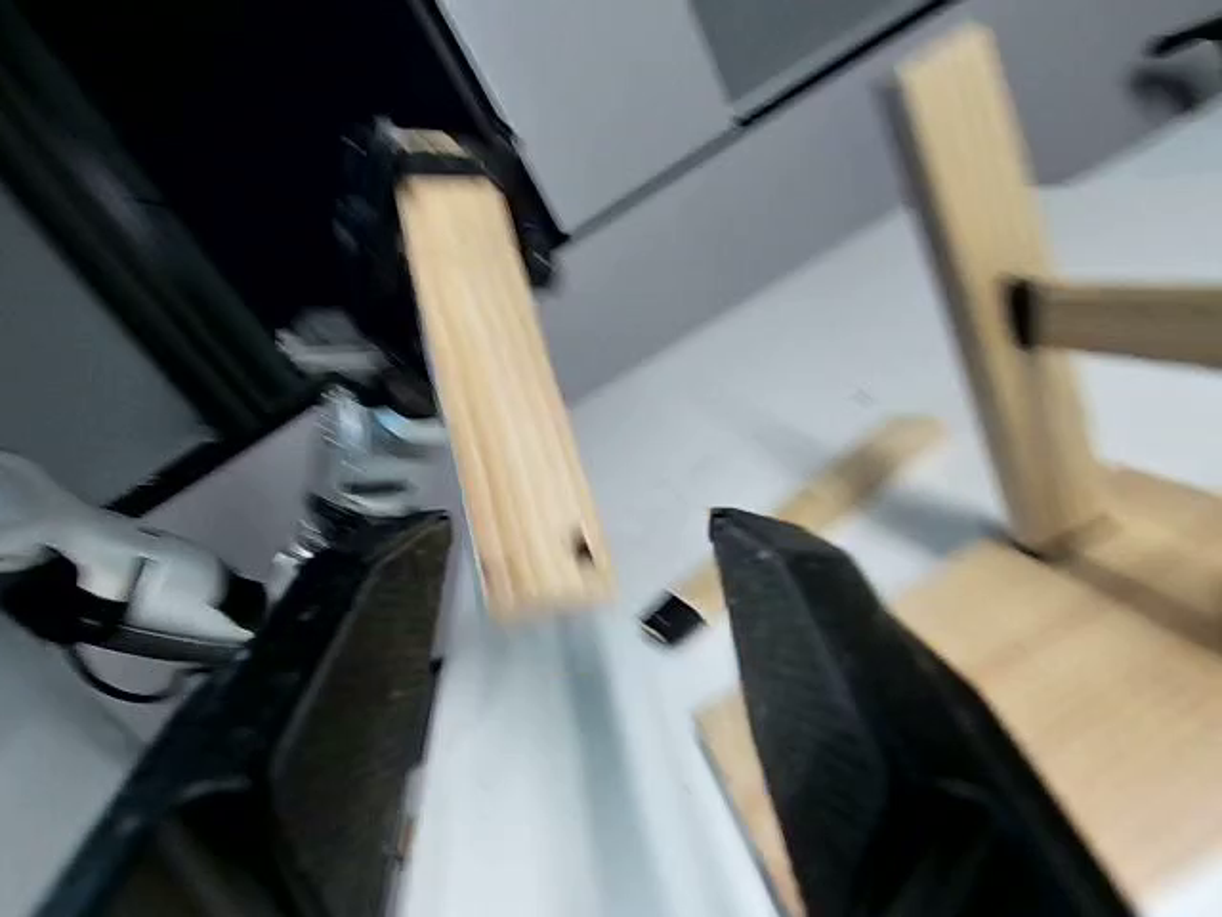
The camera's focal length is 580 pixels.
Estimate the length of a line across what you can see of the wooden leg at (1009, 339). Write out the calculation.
Actual size ≈ 20.0 cm
Endpoints: (936, 47), (1060, 543)
Size in pixels = √((1060 − 936)² + (543 − 47)²) = 511 px
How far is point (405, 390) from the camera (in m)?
0.275
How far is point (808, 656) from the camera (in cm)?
6.7
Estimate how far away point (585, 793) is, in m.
0.306
